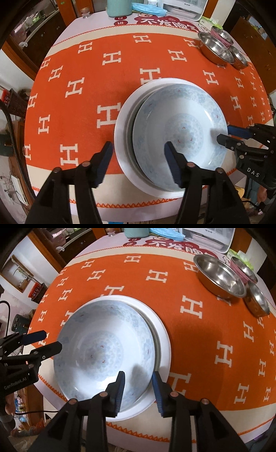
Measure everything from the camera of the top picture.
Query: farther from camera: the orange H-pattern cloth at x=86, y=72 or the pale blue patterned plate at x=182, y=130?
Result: The more distant is the orange H-pattern cloth.
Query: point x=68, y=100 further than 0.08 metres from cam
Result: yes
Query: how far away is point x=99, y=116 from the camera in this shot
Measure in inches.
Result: It's about 7.5 inches away.
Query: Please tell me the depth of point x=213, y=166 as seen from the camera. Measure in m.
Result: The depth is 0.150 metres.
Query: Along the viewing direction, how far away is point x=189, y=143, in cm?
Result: 16.5 centimetres.
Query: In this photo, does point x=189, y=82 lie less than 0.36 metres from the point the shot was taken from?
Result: yes
